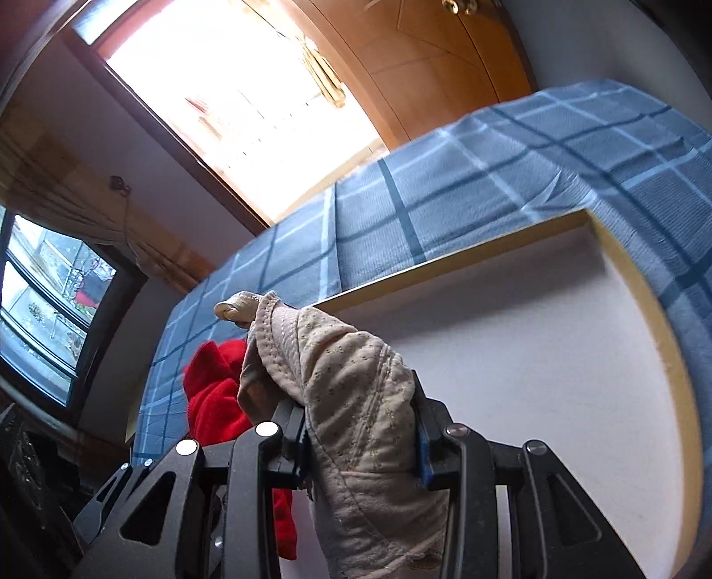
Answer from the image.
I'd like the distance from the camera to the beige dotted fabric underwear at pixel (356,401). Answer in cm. About 8.5 centimetres from the camera.
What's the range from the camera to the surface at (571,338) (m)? It's about 0.124 metres away.
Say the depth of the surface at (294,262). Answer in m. Roughly 0.338 metres.
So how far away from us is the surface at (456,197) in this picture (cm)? Around 24.2 centimetres.
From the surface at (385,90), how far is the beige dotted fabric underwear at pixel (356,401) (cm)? Roughly 114.4 centimetres.
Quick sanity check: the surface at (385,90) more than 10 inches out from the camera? yes
